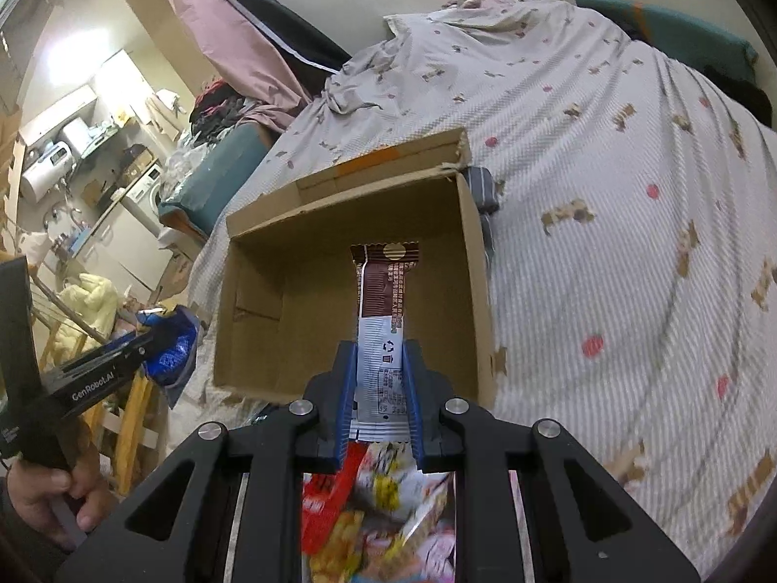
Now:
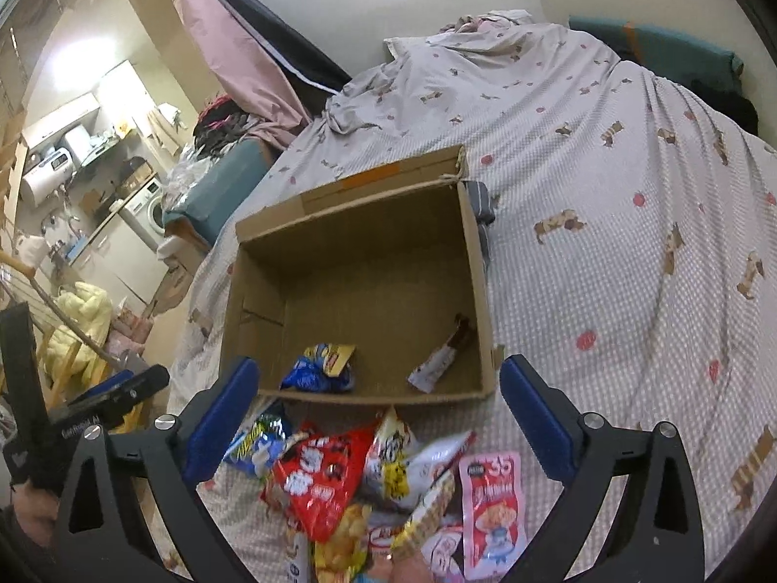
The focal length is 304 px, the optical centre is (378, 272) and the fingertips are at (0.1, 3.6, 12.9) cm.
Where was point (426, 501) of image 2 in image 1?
[417, 515]
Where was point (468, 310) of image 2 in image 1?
[468, 308]
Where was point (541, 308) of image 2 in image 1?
[547, 307]
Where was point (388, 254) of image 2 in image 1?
[386, 245]
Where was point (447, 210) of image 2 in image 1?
[446, 202]
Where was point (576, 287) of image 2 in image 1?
[585, 286]
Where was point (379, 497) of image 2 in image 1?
[371, 506]
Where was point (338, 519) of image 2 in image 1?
[330, 527]
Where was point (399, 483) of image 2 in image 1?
[390, 500]
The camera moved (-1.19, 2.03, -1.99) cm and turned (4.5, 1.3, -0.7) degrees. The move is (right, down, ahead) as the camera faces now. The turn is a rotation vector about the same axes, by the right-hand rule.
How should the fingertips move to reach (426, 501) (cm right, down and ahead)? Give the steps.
In image 1: (417, 515)
Lens distortion: too large to triangulate
Depth ~ 16.4 cm
Right of the camera ~ 3.3 cm
Down from the camera ~ 15.8 cm
Offset = (right, down, depth) - fingertips = (3.3, 15.8, 16.4) - (0.1, 3.6, 12.9) = (3.2, 12.2, 3.5) cm
Would the fingertips close on that exact spot? no
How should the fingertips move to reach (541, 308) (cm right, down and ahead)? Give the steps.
In image 1: (547, 307)
Lens distortion: significant, but it mostly cancels in the depth
Without the rotation = (547, 307) rotated by (-4.5, -1.3, 0.7) degrees = (540, 333)
Shift in y = 333 - 308 = 25 px
Pixels from centre = 333 - 272 = 61 px
Depth = (focal length * move down - pixels from centre * move ahead) / shift = (304 * 2.03 - 61 * (-1.99)) / 25 = (617.12 - (-121.39)) / 25 = 738.51 / 25 = 29.5 cm
Right of the camera ~ 17.8 cm
Down from the camera ~ 3.9 cm
Offset = (right, down, depth) - fingertips = (17.8, 3.9, 29.5) - (0.1, 3.6, 12.9) = (17.7, 0.3, 16.6) cm
Would the fingertips close on that exact spot? no
